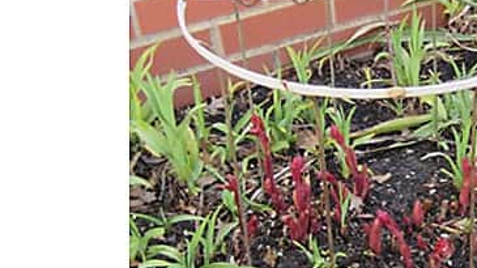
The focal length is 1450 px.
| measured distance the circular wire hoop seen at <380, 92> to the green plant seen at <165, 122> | 0.52 m |
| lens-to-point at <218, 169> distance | 1.95 m |
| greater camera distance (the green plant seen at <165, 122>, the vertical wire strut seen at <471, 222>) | the green plant |
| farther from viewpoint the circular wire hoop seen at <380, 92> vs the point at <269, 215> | the point at <269, 215> |
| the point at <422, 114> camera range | 2.02 m |
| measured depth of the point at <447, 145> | 1.97 m |
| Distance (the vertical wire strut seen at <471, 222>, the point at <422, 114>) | 0.44 m |
